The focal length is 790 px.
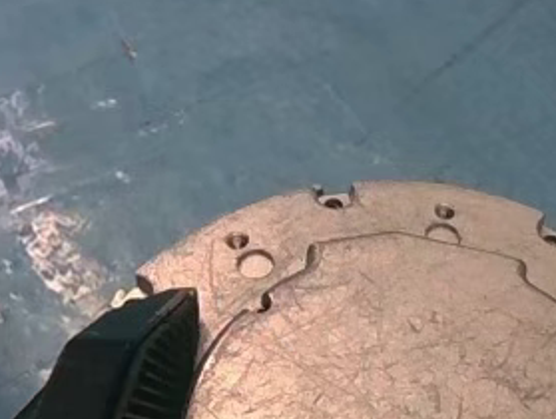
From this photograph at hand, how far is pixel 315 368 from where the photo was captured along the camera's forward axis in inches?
3.72

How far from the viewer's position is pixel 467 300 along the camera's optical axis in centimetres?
10.0

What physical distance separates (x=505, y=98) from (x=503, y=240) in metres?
0.09

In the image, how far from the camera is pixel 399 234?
0.11m

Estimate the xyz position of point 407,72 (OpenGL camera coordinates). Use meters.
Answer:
(0.033, 0.034, -0.197)

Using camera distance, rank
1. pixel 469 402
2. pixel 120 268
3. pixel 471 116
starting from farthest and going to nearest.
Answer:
pixel 471 116
pixel 120 268
pixel 469 402

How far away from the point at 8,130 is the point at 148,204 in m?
0.04

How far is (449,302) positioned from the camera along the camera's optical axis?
0.329 feet

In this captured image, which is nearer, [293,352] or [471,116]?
[293,352]

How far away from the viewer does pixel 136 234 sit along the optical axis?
165mm

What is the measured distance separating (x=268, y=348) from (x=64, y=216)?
0.279 ft

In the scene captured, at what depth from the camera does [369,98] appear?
19.1 cm

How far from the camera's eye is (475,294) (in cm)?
10.1

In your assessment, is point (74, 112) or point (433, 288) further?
point (74, 112)

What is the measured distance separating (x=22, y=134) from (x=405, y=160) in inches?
3.47

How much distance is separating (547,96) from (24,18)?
5.36 inches

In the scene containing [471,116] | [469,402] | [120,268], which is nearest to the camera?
[469,402]

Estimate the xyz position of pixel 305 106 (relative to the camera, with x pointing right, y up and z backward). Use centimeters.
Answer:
(0.7, 2.5, -19.0)

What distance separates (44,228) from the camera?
166 mm

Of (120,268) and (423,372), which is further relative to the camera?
(120,268)

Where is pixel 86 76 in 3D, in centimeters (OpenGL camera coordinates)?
(-4.7, 3.2, -19.6)

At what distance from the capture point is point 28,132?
0.602 feet
